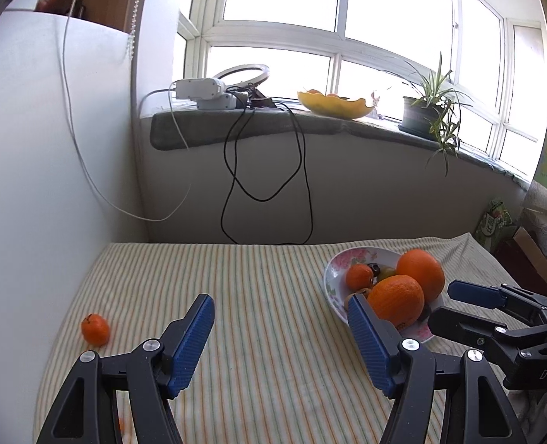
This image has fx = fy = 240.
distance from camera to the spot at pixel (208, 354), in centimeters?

Somewhere near 21.6 cm.

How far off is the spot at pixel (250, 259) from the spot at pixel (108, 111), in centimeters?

Close to 37.0 cm.

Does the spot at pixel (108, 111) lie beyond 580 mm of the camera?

No.

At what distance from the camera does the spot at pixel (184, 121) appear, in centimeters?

It's roughly 44.5 cm from the lens.

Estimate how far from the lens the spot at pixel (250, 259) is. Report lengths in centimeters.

34.9 cm, roughly.

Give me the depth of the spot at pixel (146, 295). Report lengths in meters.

0.270 m, roughly.

